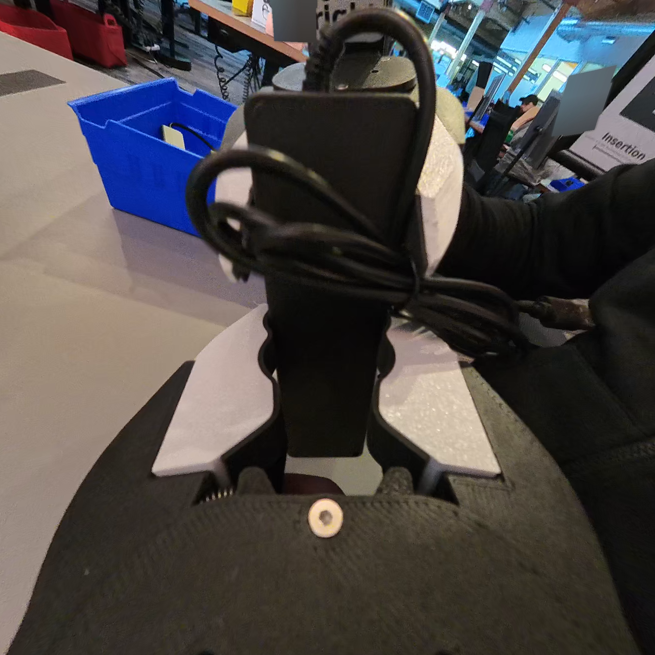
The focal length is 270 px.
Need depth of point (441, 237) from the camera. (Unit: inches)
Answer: 3.2
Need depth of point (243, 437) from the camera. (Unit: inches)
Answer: 2.6
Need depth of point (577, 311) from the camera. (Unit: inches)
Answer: 11.0
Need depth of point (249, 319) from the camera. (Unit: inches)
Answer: 4.4
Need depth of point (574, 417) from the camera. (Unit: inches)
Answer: 8.4
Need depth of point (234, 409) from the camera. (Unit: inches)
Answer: 2.9
